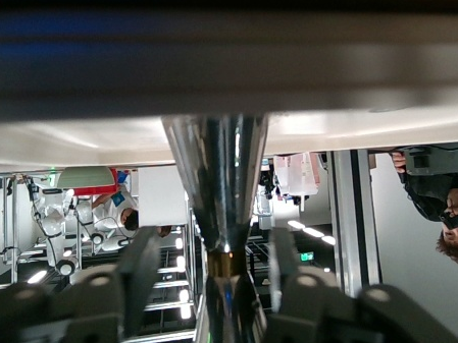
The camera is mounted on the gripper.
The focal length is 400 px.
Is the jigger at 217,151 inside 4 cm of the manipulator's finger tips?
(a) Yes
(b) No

b

